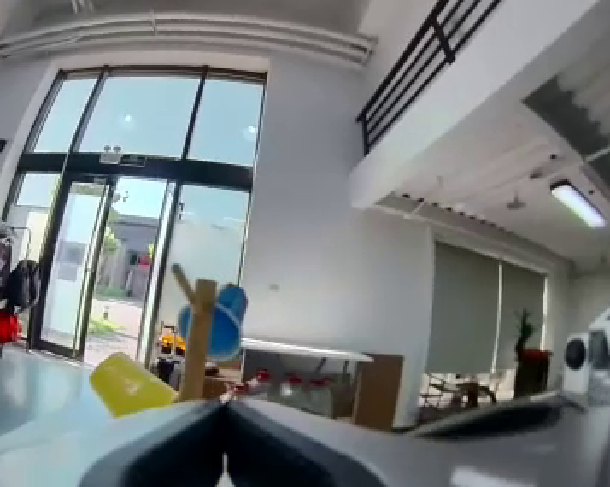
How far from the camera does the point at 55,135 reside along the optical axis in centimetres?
257.4

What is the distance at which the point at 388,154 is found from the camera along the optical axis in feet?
8.635

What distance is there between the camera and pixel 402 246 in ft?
11.082

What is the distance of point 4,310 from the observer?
4.981 feet

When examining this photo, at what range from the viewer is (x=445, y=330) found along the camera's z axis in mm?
3376

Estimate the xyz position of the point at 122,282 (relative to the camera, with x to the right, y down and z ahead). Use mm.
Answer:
(-2163, 450, 2529)

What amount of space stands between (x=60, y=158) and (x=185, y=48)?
8.198 ft

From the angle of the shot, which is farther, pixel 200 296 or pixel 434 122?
pixel 434 122

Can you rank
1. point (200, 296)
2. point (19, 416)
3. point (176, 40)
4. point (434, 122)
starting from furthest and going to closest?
1. point (176, 40)
2. point (434, 122)
3. point (19, 416)
4. point (200, 296)

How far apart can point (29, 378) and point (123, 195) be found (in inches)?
96.36

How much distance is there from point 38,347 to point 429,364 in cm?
508.9

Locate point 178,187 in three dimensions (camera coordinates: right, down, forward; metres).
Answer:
(-1.550, -0.756, 2.962)

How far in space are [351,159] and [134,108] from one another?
318.4cm

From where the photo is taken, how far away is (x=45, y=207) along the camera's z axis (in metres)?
2.324

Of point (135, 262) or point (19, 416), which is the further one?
point (135, 262)

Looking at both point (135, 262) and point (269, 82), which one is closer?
point (135, 262)

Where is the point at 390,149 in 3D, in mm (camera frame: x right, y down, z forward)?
(866, -920, 2599)

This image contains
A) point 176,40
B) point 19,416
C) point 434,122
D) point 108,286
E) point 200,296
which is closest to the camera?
point 200,296

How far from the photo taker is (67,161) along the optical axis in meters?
2.492

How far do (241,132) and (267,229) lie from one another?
153.3cm

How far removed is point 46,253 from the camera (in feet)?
7.127

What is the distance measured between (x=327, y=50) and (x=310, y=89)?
0.855m

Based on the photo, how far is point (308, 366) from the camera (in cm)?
235.5
